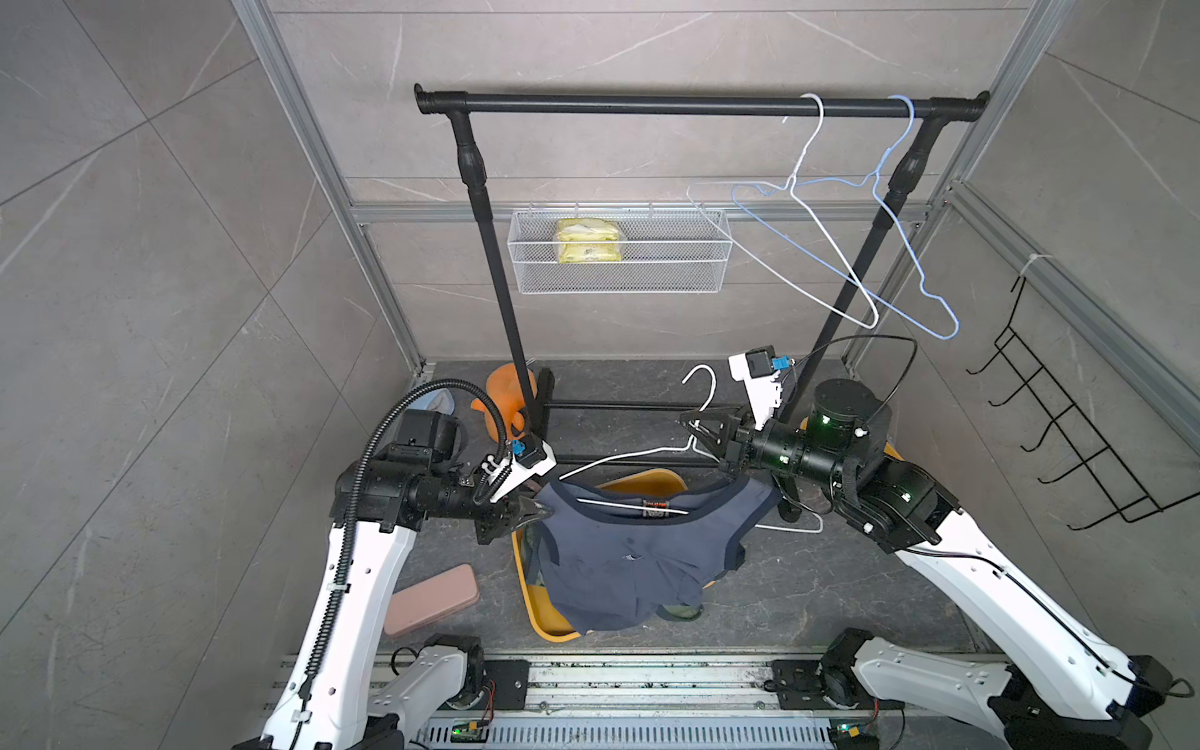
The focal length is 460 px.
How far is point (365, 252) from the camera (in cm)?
98.9
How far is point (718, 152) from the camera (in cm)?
85.6
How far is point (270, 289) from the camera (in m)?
0.748
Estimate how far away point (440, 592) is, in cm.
84.5
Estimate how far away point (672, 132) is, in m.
0.834
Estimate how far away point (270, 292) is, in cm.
74.8
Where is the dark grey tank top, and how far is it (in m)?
(602, 559), 0.750 m
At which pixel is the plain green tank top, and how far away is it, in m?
(682, 610), 0.765 m
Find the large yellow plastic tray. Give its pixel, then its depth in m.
(549, 621), 0.815 m
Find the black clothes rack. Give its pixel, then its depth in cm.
(907, 173), 57.7 cm
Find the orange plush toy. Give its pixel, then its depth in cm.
(503, 381), 107.4 cm
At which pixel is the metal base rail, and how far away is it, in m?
(571, 704), 0.746 m
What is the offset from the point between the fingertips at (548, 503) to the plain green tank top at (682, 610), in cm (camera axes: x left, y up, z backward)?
-21.0, -20.7, -11.6
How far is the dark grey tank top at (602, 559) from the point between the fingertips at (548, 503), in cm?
17.1
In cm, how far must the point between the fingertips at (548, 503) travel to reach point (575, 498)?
4.0
